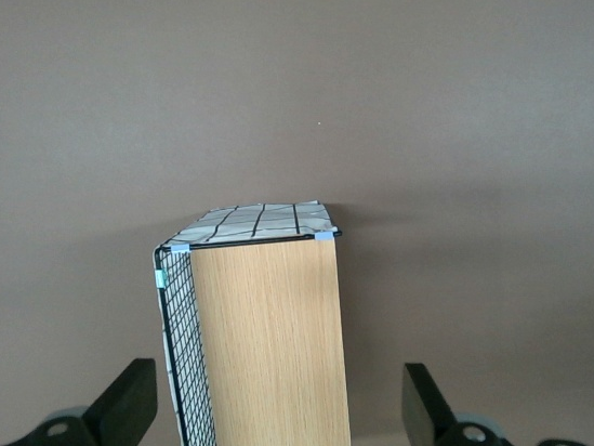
the spot at pixel (531,224) camera distance	0.58 m
the spot at pixel (538,336) depth value	0.60 m
the spot at pixel (1,83)–the spot at pixel (115,172) distance	0.18 m
the spot at pixel (1,83) camera depth	0.55 m
the spot at pixel (115,172) camera range	0.56 m
the spot at pixel (127,34) depth (from camera)	0.54 m
Euclidean distance the spot at pixel (531,224) to the spot at pixel (538,336)	0.17 m
camera-to-spot at pixel (113,230) distance	0.58 m
